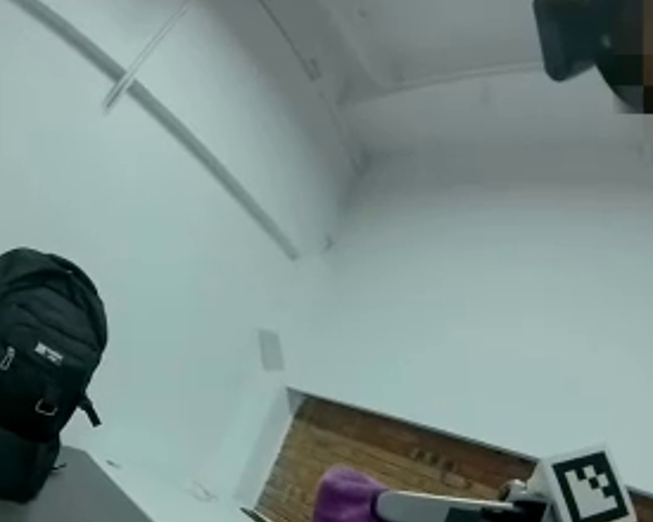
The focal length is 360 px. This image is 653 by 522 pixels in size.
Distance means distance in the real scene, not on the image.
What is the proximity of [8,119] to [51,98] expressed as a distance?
0.18 metres

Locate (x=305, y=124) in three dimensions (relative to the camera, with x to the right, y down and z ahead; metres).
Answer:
(-0.100, -0.796, 2.186)

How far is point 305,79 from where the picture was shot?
2.19 m

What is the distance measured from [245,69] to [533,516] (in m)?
2.04

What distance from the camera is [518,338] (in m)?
1.53

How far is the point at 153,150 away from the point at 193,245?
443mm

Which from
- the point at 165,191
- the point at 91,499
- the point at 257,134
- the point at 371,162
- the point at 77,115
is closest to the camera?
the point at 91,499

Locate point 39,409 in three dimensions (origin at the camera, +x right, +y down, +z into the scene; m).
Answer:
(-0.532, 0.250, 0.487)

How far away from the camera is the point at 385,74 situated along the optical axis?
2222 millimetres

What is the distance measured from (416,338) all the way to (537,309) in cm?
55.1

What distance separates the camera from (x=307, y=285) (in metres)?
2.12

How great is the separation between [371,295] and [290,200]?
0.68 meters

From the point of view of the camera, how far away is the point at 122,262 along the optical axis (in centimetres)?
127.2

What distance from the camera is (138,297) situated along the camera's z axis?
4.329ft

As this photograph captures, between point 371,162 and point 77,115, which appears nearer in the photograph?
point 77,115

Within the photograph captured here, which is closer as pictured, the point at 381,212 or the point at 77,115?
the point at 77,115

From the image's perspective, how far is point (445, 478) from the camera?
4.551ft

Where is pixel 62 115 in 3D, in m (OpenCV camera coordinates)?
(-0.881, -0.599, 1.101)

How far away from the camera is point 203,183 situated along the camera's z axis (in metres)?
1.63

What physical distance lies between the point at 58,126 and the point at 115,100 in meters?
0.26

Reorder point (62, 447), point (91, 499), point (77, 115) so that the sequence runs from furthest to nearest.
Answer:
point (77, 115)
point (62, 447)
point (91, 499)

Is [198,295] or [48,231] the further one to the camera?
[198,295]

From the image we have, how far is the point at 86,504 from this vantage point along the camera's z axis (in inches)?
23.56
